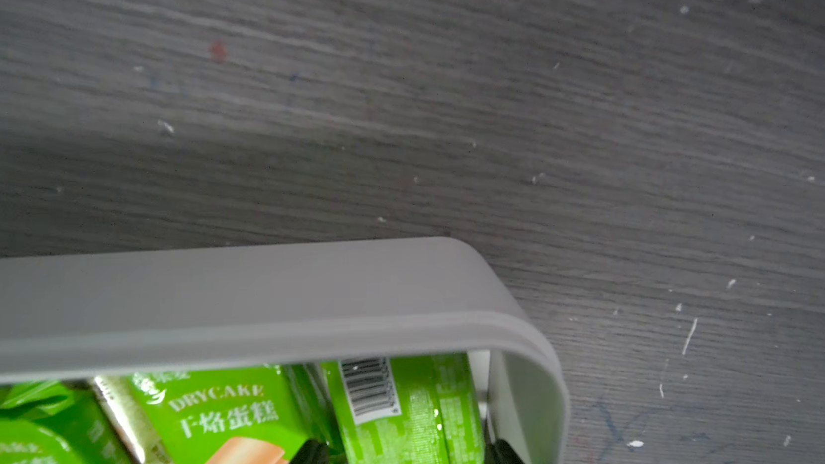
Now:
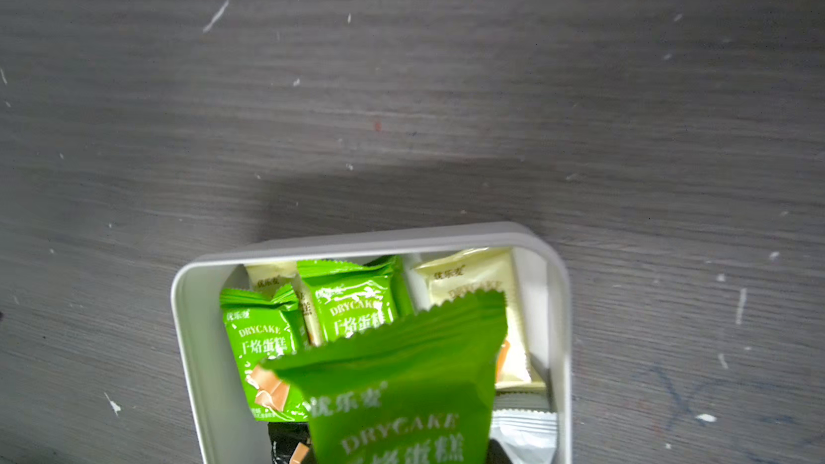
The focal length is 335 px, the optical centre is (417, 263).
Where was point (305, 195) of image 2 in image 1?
[73, 172]
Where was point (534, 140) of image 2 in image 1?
[492, 116]
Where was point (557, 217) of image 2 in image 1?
[514, 232]
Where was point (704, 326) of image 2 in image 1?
[652, 358]
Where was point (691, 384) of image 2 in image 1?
[629, 415]
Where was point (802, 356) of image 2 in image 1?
[728, 380]
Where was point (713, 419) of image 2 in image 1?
[641, 444]
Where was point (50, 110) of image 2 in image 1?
out of view
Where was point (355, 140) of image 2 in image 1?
[172, 74]
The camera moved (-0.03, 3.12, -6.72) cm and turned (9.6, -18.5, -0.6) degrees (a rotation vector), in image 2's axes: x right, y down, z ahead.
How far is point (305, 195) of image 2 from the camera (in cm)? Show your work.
In image 1: (73, 172)
Lens distortion: small
With the camera's turn undone = (73, 172) rotated by (-9.6, 18.5, 0.6) degrees = (250, 241)
Shift in x = 250 - 305 = -55 px
Pixels from centre = 250 - 417 = -167 px
Depth = (focal length * move right - pixels from centre * move ahead) / shift = (335 * (-0.03) - (-167) * (-6.72)) / (-55) = (-10.05 - 1122.24) / (-55) = -1132.29 / (-55) = 20.6 cm
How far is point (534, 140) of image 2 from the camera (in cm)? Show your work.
In image 1: (492, 116)
Lens distortion: small, but non-square pixels can throw off triangulation
Depth by eye ≈ 16.7 cm
